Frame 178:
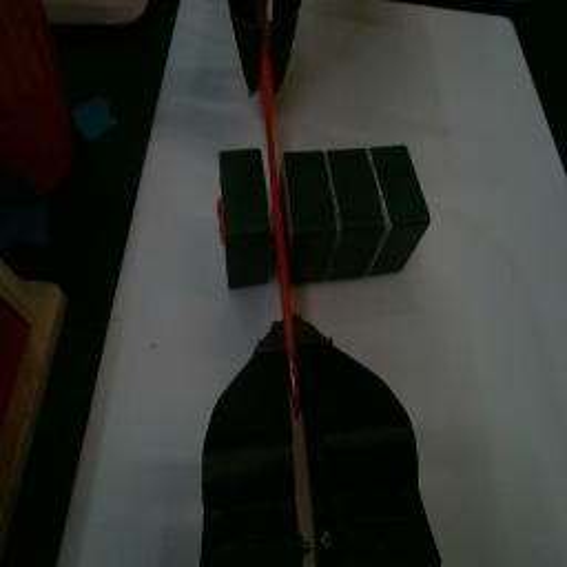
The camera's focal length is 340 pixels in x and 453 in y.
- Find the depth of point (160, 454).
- The camera is 15.0 cm from point (160, 454).
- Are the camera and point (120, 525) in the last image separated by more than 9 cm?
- Yep
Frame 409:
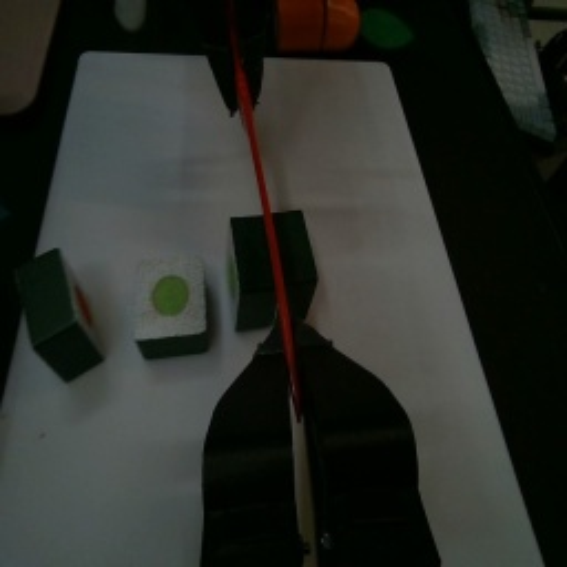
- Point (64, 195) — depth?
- The depth is 22.9 cm.
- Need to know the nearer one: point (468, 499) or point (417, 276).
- Point (468, 499), by the look of it.
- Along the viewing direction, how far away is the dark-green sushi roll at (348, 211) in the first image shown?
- The depth is 15.2 cm.
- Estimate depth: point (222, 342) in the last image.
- About 20.1 cm.
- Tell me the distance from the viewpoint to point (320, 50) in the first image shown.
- The depth is 25.1 cm.
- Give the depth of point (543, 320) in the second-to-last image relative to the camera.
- Close to 19.2 cm.
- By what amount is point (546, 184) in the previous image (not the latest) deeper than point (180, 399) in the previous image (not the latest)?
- It's 6.7 cm deeper.
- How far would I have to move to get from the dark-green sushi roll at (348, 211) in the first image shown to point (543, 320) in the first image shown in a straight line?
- ~13.1 cm
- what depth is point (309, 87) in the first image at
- About 23.6 cm from the camera.
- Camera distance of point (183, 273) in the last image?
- It's 18.9 cm away.
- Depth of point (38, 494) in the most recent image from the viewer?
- It's 16.4 cm away.
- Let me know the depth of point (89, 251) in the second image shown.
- Maybe 21.5 cm.
